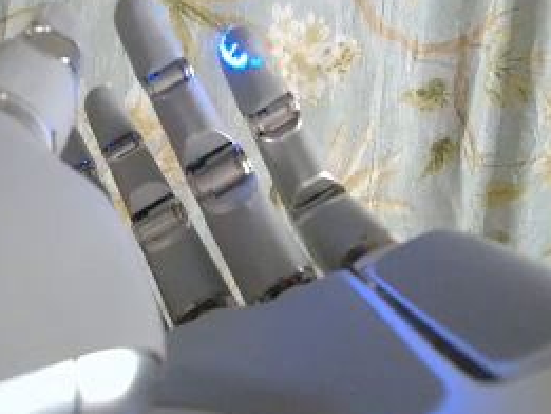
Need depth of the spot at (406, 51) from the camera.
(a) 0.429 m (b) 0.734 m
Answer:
a
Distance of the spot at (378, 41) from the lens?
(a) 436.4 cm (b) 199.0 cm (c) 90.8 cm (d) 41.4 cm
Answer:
d
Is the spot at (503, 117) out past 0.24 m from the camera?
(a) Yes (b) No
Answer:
a
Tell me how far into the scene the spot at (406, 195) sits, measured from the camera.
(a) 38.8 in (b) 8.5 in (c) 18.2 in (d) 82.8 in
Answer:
c
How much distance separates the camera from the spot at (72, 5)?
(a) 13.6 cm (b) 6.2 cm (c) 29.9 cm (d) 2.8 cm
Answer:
c
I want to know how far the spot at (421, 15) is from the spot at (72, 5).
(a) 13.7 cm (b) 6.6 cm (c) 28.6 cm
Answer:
c
